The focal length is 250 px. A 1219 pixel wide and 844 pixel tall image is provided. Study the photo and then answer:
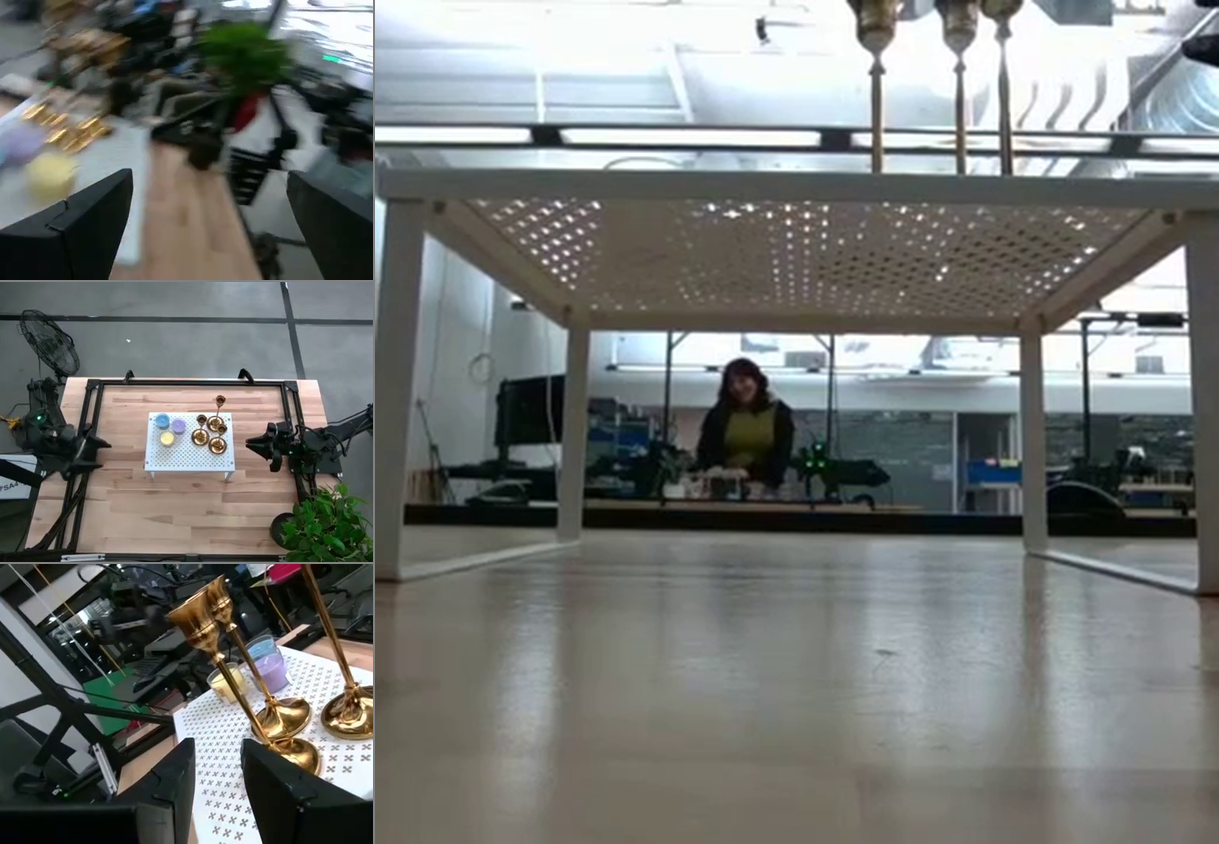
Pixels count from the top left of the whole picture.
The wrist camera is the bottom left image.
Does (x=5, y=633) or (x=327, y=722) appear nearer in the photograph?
(x=327, y=722)

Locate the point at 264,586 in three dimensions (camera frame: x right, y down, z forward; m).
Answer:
(0.769, -1.158, 2.442)

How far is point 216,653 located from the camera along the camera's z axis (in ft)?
0.572

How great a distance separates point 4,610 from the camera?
11.427 feet

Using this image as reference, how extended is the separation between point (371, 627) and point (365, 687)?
0.497 m

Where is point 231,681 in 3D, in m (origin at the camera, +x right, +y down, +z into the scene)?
(0.033, -0.017, 0.184)

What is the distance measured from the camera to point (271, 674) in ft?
1.036

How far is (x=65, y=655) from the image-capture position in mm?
3708

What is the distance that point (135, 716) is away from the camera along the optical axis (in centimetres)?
74.3

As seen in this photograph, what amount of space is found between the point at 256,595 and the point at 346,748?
2.974 meters

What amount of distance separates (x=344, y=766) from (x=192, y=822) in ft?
0.453

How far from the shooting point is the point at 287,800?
6.3 centimetres

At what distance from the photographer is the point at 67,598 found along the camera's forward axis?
12.021 feet

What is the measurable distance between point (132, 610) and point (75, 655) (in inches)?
139.96

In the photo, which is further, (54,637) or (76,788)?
(54,637)

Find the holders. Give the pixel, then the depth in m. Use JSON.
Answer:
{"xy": [280, 713], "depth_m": 0.254}

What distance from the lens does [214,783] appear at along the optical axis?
0.255m
